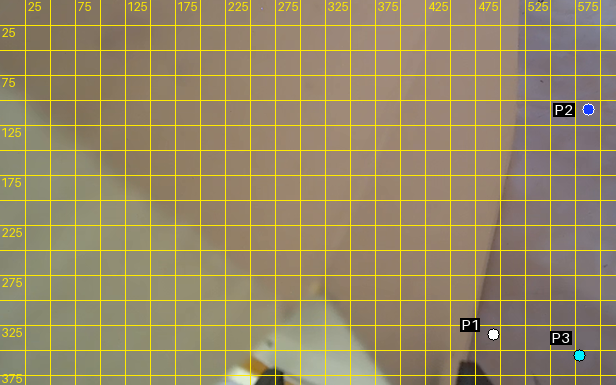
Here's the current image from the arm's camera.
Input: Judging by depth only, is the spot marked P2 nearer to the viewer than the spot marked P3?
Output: no
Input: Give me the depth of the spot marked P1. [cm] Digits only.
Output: 16.0
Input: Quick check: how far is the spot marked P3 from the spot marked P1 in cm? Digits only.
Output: 3.3
